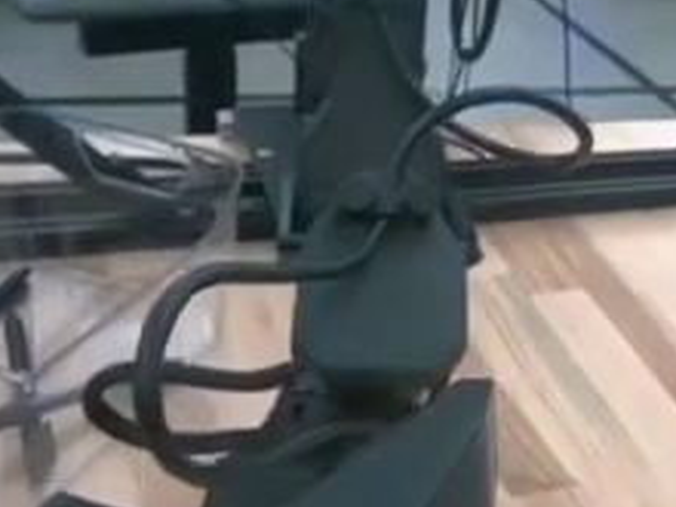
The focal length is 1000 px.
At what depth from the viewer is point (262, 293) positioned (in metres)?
0.694

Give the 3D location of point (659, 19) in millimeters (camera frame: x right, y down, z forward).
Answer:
(1425, -1051, 4271)

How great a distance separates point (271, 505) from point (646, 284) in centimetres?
44.4

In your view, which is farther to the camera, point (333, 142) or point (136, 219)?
point (136, 219)

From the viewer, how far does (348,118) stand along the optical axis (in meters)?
0.427

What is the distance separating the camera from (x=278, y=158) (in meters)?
0.813

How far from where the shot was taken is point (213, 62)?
1.086m

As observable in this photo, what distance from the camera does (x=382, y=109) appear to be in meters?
0.429

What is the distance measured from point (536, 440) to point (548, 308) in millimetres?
142

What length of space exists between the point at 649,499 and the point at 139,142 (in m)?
0.384

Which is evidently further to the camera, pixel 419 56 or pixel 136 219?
pixel 136 219

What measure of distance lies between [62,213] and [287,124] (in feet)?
0.673

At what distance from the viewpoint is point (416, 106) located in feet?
1.415

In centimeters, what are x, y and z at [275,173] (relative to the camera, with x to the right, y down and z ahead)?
(-4.2, -6.0, 78.7)

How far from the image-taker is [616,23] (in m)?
4.175

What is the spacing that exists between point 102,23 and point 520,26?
129.85 inches

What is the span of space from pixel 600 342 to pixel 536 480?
0.148 m

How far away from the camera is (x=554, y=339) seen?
0.658 m

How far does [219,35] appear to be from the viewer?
3.426 feet

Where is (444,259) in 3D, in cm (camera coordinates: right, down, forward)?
(3.8, 0.2, 35.1)
